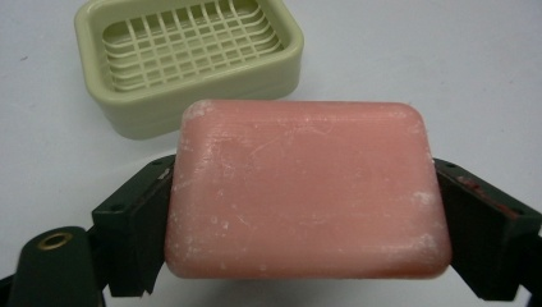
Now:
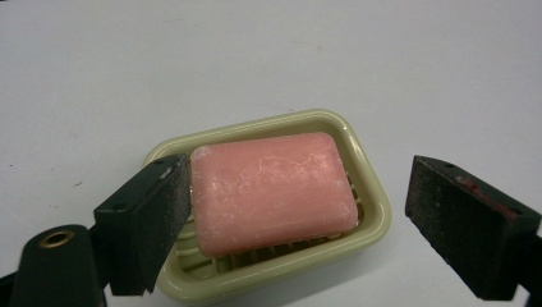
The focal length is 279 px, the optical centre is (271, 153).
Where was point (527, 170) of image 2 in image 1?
[444, 30]
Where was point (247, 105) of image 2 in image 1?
out of view
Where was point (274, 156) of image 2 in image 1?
moved
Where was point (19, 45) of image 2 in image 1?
out of view
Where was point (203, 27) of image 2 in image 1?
out of view
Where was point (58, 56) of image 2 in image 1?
out of view
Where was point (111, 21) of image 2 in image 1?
out of view
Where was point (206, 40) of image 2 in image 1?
out of view
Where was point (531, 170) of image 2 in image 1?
[448, 30]
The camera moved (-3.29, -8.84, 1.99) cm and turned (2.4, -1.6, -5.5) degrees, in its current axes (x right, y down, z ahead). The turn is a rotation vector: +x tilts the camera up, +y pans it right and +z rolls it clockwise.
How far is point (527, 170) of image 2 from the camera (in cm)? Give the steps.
Match in image 1: (444, 30)
Lens distortion: small
Corrected for the turn = (444, 30) rotated by (-2.4, 1.6, 5.5) degrees = (463, 59)
Shift in y = 59 - 170 = -111 px
Pixels from centre = 59 - 153 = -94 px
Depth = (focal length × move down - pixels from centre × move ahead) / shift = (279 × (-8.84) - (-94) × 1.99) / (-111) = (-2466.36 - (-187.06)) / (-111) = -2279.3 / (-111) = 20.5 cm
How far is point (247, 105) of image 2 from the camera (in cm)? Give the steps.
Match in image 1: out of view, so can't triangulate
Depth ≈ 20.6 cm
